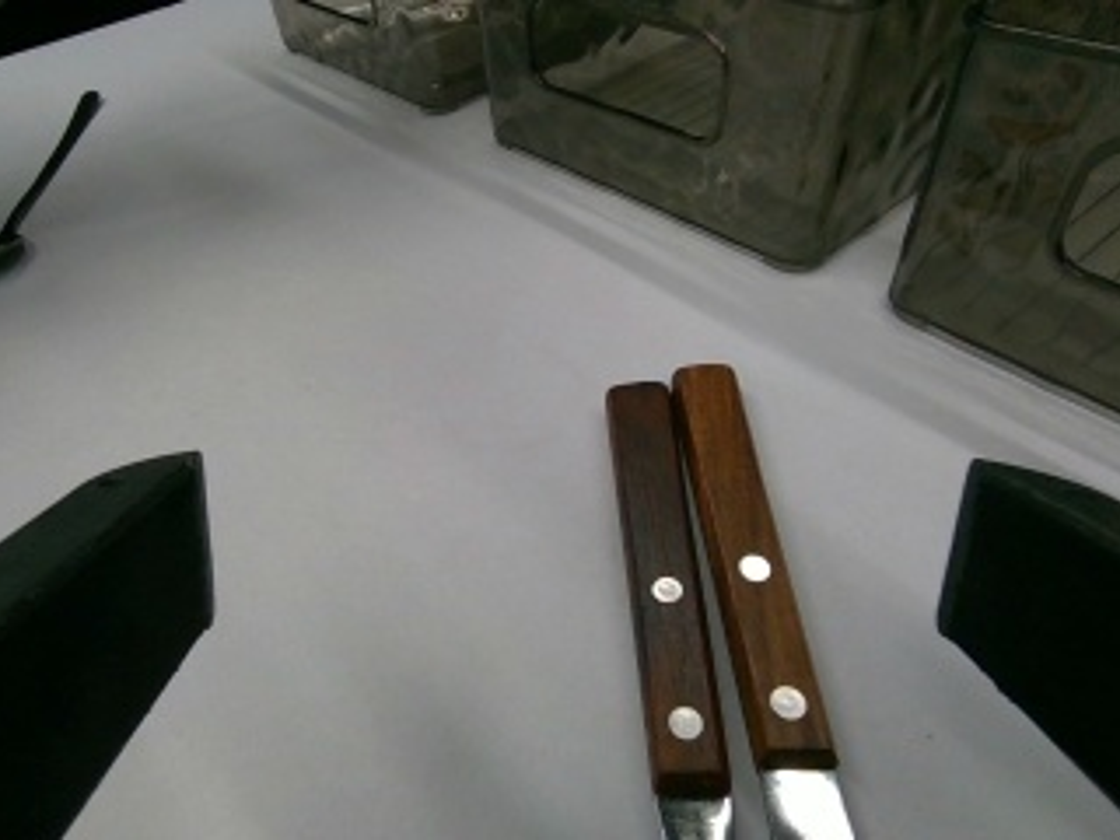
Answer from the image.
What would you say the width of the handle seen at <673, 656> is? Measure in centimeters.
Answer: The handle seen at <673, 656>: about 1.3 centimeters.
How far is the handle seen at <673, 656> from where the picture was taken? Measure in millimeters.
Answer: I'd estimate 138 millimeters.
